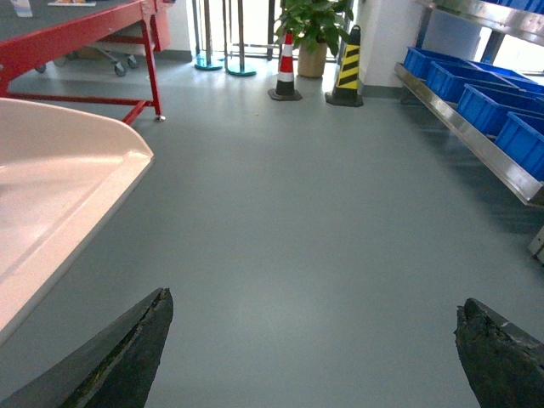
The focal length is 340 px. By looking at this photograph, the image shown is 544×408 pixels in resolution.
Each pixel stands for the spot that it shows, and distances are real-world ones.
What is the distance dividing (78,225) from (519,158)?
1.853 m

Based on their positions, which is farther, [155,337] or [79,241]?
[79,241]

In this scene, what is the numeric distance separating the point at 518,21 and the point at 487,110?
0.416 metres

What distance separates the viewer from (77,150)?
0.914 ft

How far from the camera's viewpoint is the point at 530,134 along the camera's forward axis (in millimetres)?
1527

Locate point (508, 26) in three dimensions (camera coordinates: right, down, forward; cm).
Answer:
(111.4, -89.0, 163.7)

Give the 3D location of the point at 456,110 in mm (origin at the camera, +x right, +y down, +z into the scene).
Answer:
(1083, -609, 2060)

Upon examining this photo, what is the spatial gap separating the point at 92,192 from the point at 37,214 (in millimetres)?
38

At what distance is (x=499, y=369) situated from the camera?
78mm

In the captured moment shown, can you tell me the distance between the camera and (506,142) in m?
1.659

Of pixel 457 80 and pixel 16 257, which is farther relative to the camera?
pixel 457 80

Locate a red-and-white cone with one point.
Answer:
(286,69)

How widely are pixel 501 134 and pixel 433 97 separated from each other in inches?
28.28

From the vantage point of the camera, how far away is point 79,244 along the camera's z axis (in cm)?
20.8

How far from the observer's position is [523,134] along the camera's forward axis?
1565 millimetres

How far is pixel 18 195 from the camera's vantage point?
0.250m

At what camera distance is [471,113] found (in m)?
1.943

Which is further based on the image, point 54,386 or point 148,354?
point 148,354
